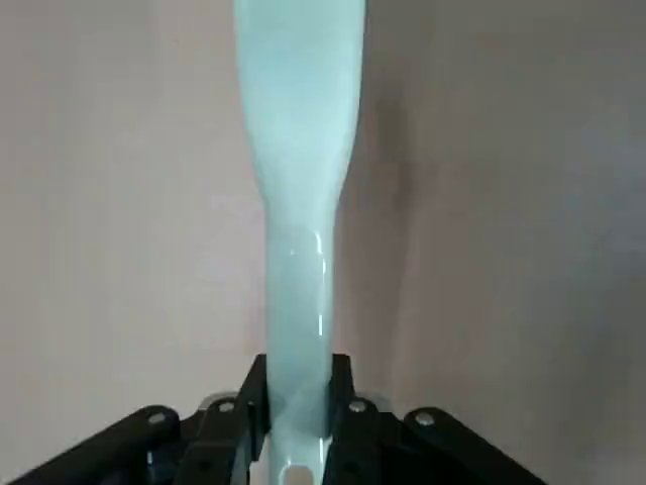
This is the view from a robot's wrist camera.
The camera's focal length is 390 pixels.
> Taking the point at (206, 467) as the reference, how far behind it is the point at (612, 109) in depth in cm? Round it.
20 centimetres.
> Which sits further from the lens, the point at (274, 17) or the point at (435, 116)?
The point at (435, 116).
> Tell me how far into the scene the point at (507, 64) sits, measured from the camera. Report lengths in cm. Round it.
27 centimetres.
> Which sits closer to the camera, the point at (202, 309) or the point at (144, 434), in this frame?
The point at (144, 434).
> What's the spatial distance between the point at (612, 109) and the point at (202, 309) in cm? Round it.
35 centimetres.
